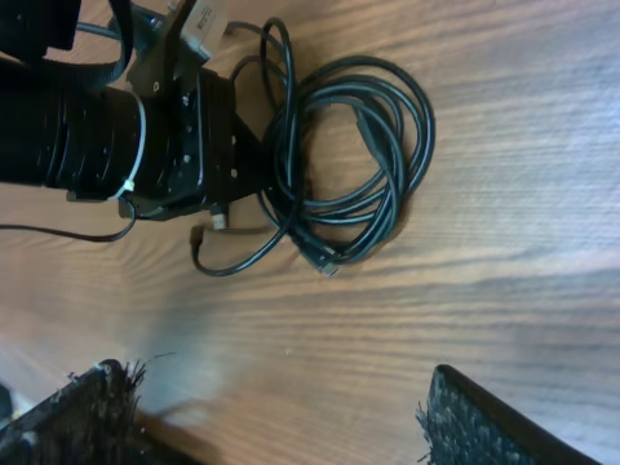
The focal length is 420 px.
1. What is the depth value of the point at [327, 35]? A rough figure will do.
around 0.29 meters
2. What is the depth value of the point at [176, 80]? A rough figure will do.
around 0.23 meters
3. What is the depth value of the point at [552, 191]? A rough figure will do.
around 0.21 meters
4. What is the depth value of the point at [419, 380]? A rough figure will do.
around 0.26 meters
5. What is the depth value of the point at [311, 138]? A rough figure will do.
around 0.30 meters
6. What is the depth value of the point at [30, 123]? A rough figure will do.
around 0.17 meters
